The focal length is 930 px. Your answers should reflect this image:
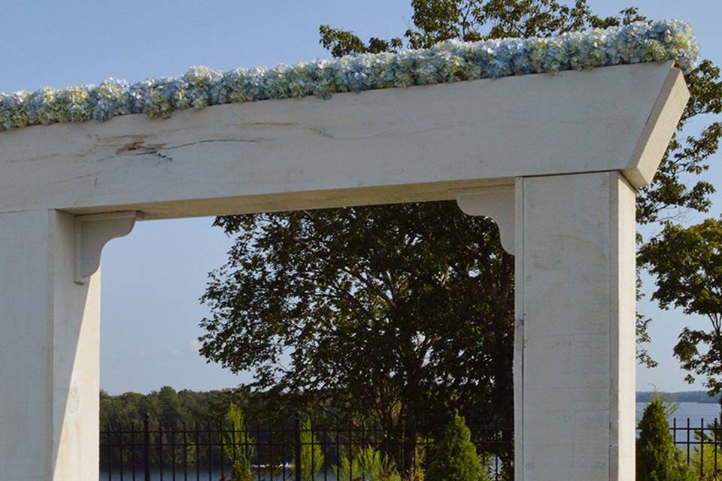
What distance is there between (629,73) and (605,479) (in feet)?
5.67

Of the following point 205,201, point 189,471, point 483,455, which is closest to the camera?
point 205,201

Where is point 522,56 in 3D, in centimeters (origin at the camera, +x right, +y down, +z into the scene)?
(72, -82, 415)

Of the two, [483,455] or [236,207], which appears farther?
[483,455]

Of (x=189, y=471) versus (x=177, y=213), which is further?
(x=189, y=471)

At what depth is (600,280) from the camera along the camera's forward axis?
3.96 meters

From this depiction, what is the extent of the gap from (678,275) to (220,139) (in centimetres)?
883

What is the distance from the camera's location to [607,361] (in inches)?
155

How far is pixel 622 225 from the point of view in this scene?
4.04 m

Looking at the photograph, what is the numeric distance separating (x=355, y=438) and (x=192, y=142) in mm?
7443

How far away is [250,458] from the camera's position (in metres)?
9.23

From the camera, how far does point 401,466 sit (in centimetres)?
1093

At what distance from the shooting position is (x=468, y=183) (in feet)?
14.0

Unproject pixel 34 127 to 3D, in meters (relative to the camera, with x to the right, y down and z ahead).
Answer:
(-1.74, -0.60, 4.94)

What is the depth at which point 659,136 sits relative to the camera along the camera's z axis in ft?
13.5

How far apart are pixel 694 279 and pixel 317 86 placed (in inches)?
346

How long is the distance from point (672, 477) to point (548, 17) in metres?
6.29

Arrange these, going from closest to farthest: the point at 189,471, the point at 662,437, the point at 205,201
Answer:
1. the point at 205,201
2. the point at 662,437
3. the point at 189,471

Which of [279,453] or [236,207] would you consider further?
[279,453]

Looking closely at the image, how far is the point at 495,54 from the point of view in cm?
420

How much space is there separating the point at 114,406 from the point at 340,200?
10841 mm

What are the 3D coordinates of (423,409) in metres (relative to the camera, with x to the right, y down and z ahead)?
(0.77, 2.09, 11.41)

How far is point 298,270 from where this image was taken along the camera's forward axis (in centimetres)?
1258
